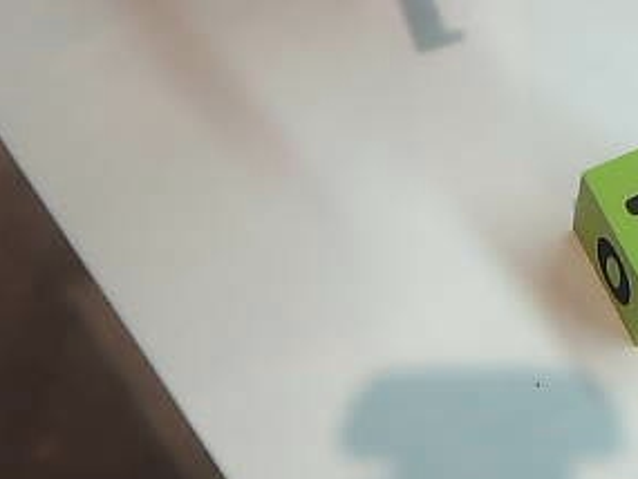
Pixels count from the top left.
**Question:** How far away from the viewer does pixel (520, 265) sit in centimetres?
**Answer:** 36.2

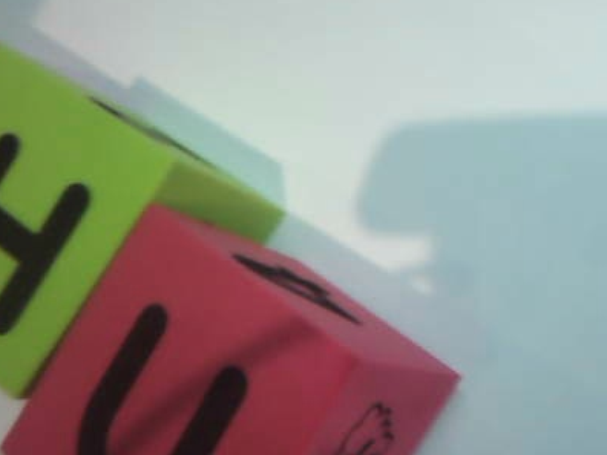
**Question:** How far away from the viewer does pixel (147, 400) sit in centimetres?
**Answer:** 11.5

